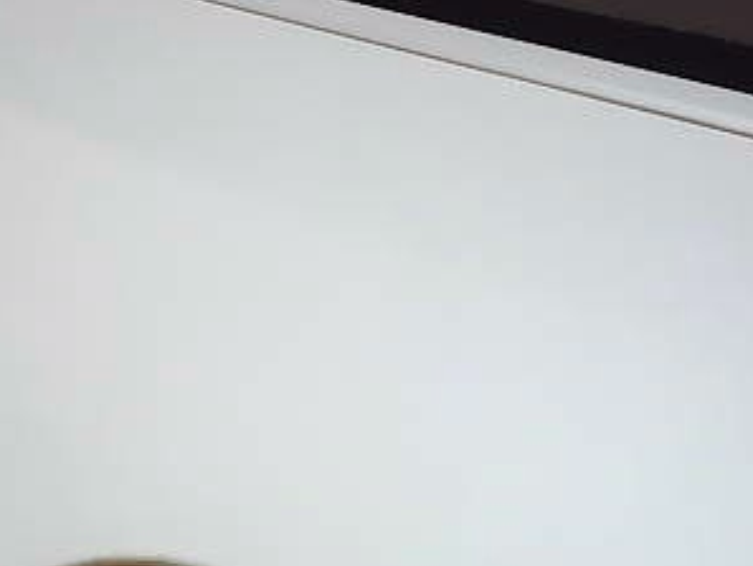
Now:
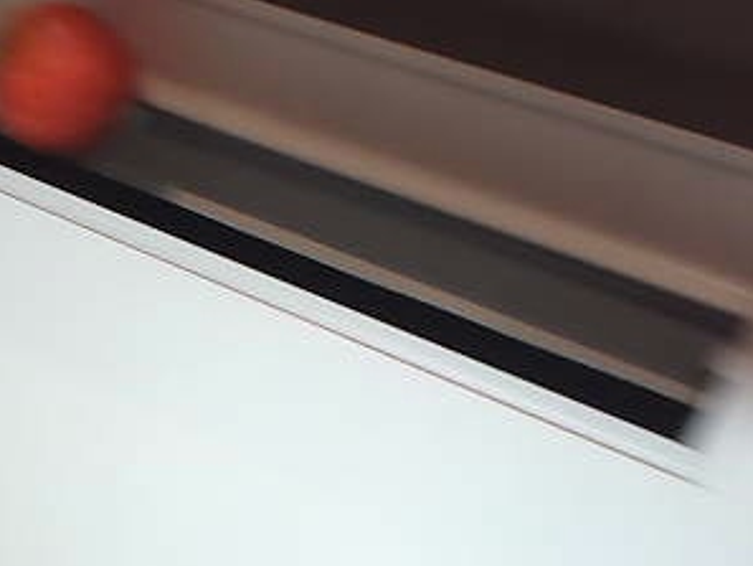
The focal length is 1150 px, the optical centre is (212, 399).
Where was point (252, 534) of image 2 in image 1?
[437, 345]
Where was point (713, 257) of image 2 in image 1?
out of view
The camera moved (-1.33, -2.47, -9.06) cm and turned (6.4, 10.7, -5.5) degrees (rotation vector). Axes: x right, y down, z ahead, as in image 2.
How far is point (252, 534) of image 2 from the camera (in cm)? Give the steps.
Match in image 1: (437, 345)
Lens distortion: small
Corrected for the turn = (437, 345) rotated by (-6.4, -10.7, 5.5) degrees = (218, 485)
Parallax in y = 485 − 534 = -49 px
Pixels from centre = 485 − 399 = 86 px
Depth = (focal length × move down − pixels from centre × move ahead) ÷ parallax = (1150 × (-2.47) − 86 × (-9.06)) ÷ (-49) = (-2840.5 − (-779.16)) ÷ (-49) = -2061.34 ÷ (-49) = 42.1 cm
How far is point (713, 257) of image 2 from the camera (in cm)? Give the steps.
Match in image 1: out of view, so can't triangulate
Depth ≈ 46.8 cm
